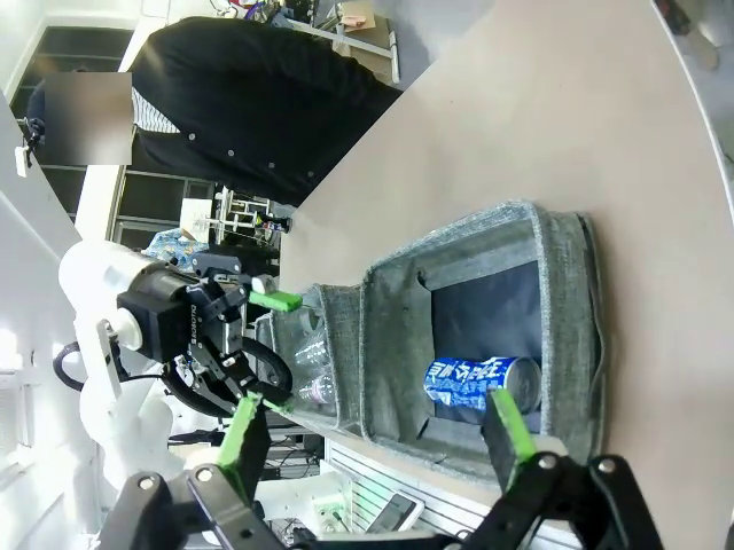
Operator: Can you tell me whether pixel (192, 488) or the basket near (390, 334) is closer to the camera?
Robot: pixel (192, 488)
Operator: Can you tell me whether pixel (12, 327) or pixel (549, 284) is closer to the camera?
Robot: pixel (549, 284)
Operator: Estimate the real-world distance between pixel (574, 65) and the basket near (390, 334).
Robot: 15 inches
